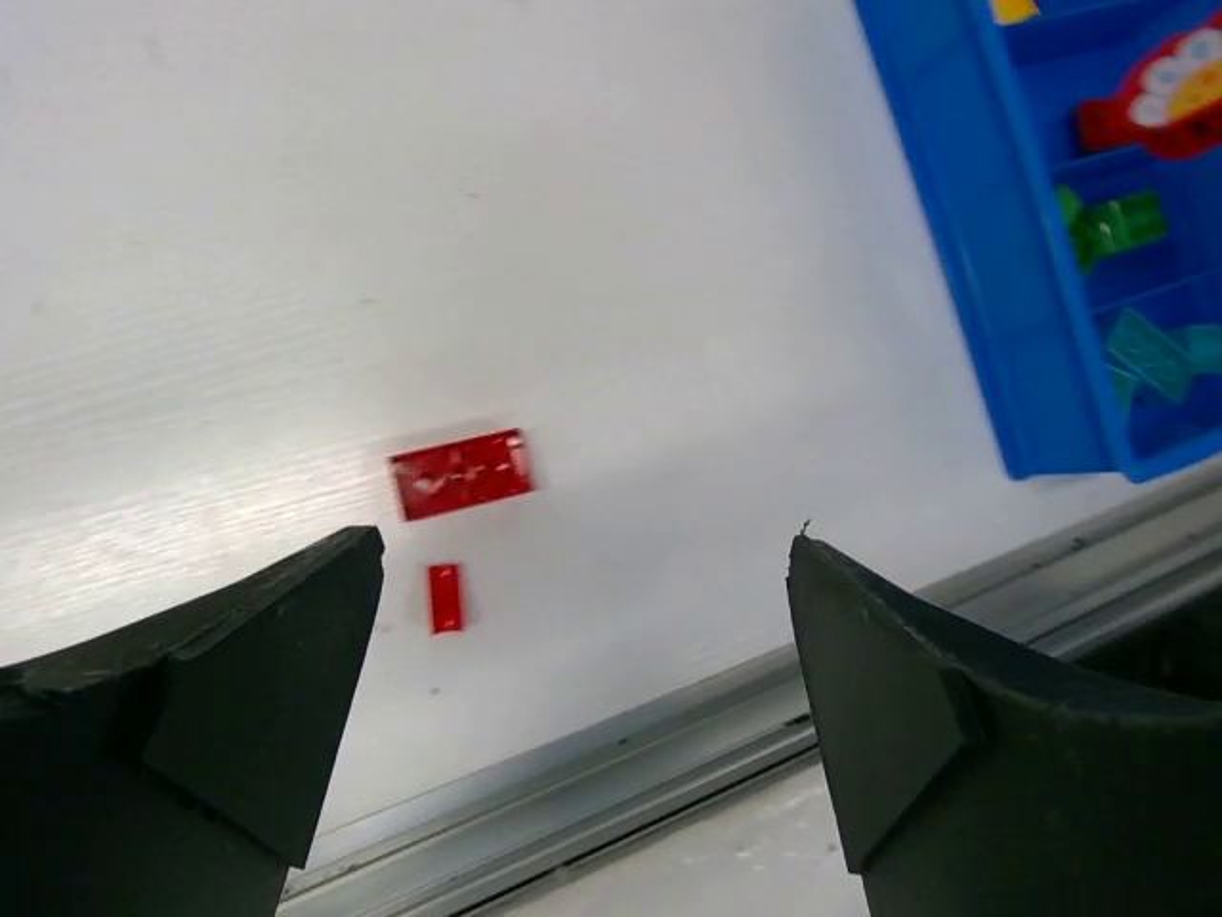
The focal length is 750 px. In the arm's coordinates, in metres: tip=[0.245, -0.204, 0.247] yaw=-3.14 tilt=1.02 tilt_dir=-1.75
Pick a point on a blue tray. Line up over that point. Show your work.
Blue tray: at (986, 94)
Going straight down, the gripper lands at: (464, 547)
Error right in the picture ~ 0.251 m
Error up in the picture ~ 0.237 m
Picture right, in the arm's axes = (cos(yaw), sin(yaw)) = (cos(-3.14), sin(-3.14)) = (-1.000, -0.002)
Picture up, in the arm's axes = (-sin(yaw), cos(yaw)) = (0.002, -1.000)
Move = error right * picture right + error up * picture up = 0.251 * (-1.000, -0.002) + 0.237 * (0.002, -1.000) = (-0.251, -0.238) m
Goal = tip + move = (0.245, -0.204) + (-0.251, -0.238) = (-0.006, -0.442) m
Length of the move = sqrt((-0.251)**2 + (-0.238)**2) = 0.346 m
Lined up already (within 0.02 m)? 0.346 >= 0.02, so no
